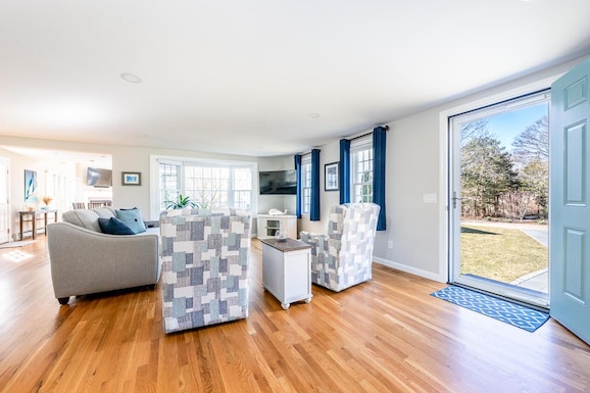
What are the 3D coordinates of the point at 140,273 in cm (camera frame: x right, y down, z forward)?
(-178, 89, 276)

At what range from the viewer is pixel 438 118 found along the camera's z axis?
10.3 ft

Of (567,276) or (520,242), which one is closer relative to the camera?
(567,276)

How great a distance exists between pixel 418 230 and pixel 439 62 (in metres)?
2.10

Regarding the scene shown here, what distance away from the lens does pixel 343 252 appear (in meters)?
2.77

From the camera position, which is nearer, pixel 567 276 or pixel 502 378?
pixel 502 378

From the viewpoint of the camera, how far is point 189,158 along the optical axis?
6027 mm

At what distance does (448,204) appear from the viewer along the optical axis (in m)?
3.08

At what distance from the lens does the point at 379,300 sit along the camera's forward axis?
2.52m

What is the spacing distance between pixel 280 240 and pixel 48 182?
358 inches

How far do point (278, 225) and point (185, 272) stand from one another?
14.2 feet

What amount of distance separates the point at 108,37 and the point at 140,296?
249cm

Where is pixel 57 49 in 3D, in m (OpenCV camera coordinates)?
(-1.89, -1.16, 1.96)

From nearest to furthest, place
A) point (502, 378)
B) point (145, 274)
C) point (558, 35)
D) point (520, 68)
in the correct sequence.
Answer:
point (502, 378) → point (558, 35) → point (520, 68) → point (145, 274)

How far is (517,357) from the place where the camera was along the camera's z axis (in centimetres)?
159

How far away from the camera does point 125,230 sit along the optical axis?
286cm

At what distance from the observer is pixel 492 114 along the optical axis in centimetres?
276

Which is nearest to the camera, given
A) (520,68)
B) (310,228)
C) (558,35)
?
(558,35)

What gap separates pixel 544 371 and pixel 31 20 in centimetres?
400

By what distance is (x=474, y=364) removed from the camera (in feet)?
4.99

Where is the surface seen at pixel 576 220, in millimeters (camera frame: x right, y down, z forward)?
(2215, 197, 1876)

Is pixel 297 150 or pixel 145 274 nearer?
pixel 145 274

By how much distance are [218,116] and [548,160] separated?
3.94 m
